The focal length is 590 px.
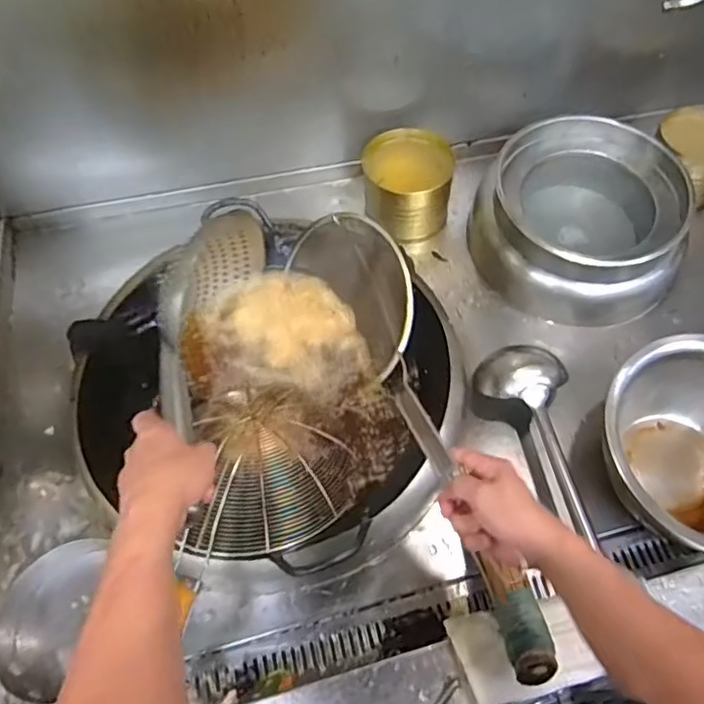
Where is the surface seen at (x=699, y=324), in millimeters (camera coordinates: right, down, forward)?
(599, -46, 955)

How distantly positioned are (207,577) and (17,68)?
793mm

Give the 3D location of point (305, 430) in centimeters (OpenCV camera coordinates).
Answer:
(-5.1, 9.5, 73.2)

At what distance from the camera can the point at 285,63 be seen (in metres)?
0.974

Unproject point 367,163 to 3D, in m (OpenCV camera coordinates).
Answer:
(0.035, -0.326, 1.030)

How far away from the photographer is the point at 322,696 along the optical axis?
2.216 feet

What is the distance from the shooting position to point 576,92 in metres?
1.209

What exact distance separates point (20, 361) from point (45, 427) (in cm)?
12.7

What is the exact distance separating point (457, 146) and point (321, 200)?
305mm

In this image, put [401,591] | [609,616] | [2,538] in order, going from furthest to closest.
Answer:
[2,538] > [401,591] > [609,616]

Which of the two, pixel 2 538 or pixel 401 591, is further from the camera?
pixel 2 538

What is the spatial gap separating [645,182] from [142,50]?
32.72 inches

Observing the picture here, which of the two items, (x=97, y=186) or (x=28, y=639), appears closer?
(x=28, y=639)

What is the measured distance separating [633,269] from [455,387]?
37.3cm

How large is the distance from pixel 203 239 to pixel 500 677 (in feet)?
2.109

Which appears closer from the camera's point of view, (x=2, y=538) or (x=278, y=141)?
(x=2, y=538)

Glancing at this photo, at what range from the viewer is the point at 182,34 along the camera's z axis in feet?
2.919

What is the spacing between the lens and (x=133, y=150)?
1.114 meters

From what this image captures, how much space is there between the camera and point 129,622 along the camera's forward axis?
407 millimetres

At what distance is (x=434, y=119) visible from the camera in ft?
3.799

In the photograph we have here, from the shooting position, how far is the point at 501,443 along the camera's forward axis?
0.900 m

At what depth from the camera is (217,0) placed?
85.1 centimetres

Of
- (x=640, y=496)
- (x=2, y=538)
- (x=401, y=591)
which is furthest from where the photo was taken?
(x=2, y=538)
